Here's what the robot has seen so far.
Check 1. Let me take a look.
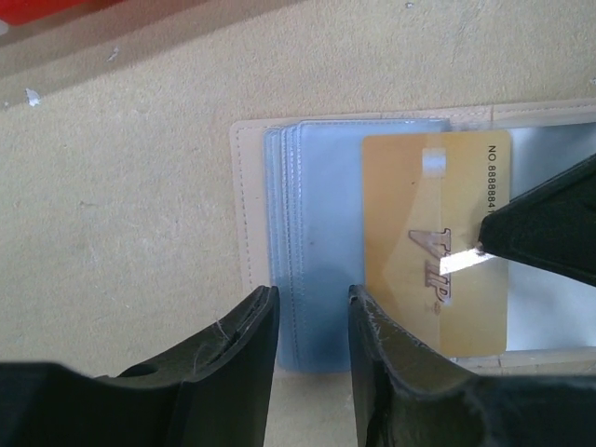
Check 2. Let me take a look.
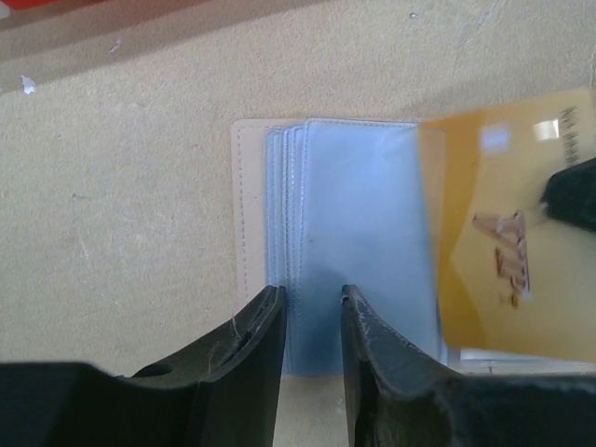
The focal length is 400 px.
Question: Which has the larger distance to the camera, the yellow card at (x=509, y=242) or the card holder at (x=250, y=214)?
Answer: card holder

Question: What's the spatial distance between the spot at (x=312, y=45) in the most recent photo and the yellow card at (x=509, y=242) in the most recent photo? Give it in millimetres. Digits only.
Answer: 105

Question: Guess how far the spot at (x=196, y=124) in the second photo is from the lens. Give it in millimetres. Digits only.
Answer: 161

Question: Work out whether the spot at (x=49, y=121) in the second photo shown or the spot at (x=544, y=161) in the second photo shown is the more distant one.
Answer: spot at (x=49, y=121) in the second photo shown

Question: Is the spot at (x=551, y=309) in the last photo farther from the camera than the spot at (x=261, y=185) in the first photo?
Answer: no

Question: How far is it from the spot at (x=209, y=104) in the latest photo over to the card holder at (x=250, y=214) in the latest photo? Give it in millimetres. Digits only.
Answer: 46

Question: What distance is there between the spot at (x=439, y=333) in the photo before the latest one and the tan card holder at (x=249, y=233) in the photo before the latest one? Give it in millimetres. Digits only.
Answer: 84

